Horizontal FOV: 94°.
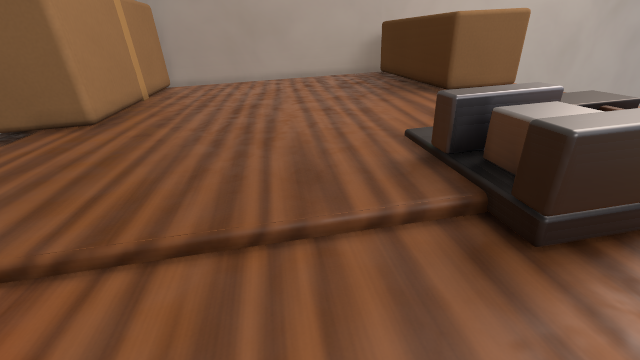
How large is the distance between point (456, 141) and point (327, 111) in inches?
13.06

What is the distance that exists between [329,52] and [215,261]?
117.4cm

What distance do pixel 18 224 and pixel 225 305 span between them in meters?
0.236

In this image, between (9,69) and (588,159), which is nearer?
(588,159)

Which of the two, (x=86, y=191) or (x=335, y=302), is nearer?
(x=335, y=302)

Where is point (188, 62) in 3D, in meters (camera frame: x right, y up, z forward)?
(-0.520, 0.465, 1.176)

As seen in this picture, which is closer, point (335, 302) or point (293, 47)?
point (335, 302)

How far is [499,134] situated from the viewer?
12.04 inches

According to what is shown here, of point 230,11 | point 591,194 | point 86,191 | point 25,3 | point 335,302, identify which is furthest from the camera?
point 230,11

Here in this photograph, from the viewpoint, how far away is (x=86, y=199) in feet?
1.055

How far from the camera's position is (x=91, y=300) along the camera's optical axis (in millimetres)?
219

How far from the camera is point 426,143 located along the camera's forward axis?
1.311ft

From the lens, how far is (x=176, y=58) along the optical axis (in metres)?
1.163

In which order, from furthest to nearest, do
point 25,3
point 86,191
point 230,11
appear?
point 230,11, point 25,3, point 86,191

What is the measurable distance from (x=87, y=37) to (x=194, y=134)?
35.7 cm

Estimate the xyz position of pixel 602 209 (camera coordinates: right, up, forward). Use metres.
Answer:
(0.227, -0.024, 0.239)

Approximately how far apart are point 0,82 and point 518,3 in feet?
5.705

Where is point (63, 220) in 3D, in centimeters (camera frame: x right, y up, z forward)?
(-24.6, -3.9, 28.5)

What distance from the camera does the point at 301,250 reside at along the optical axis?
0.846 feet

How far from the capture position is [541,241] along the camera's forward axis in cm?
24.0

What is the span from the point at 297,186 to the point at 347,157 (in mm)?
98

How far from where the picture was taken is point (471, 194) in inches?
11.47

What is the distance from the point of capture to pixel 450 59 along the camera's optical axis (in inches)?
28.98
